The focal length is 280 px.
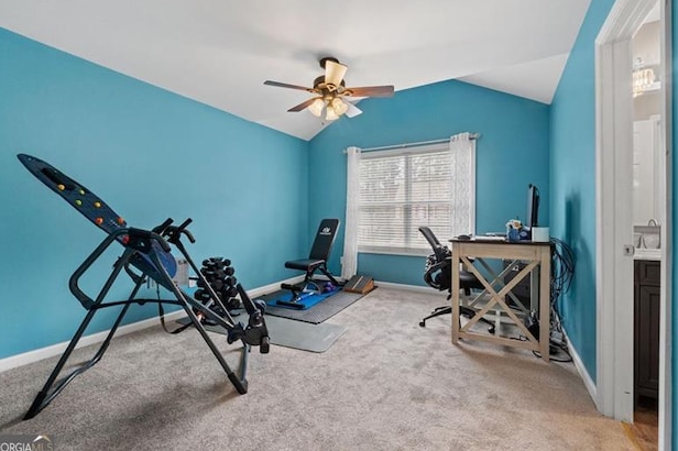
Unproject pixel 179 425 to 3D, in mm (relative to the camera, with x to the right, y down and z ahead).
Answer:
(-847, 1061, 1507)

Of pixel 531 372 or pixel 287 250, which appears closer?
pixel 531 372

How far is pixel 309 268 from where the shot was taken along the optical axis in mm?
3892

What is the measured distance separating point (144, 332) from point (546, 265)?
3614 mm

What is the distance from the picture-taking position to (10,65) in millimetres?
2066

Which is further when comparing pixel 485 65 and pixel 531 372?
pixel 485 65

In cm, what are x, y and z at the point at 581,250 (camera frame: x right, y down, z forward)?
(173, 18, 203)

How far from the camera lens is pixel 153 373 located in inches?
79.4

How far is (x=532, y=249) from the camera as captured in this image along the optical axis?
2.25 meters

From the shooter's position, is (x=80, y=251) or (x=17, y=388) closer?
(x=17, y=388)

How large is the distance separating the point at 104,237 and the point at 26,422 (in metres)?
1.52

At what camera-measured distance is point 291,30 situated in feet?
7.12

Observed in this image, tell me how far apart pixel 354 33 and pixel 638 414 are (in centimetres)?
306

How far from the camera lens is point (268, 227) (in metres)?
4.46

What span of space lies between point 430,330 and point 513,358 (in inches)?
29.0

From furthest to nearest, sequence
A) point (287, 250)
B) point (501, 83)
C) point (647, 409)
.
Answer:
point (287, 250)
point (501, 83)
point (647, 409)

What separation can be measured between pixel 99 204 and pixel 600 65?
303cm

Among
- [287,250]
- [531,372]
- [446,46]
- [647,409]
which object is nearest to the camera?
[647,409]

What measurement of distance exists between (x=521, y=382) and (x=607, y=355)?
1.80 ft

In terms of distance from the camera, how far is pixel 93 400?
66.8 inches

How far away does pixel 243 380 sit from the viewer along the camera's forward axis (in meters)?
1.89

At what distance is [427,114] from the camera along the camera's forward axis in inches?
169

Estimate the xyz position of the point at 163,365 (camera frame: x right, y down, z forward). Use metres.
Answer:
(-1.32, 1.05, 2.13)
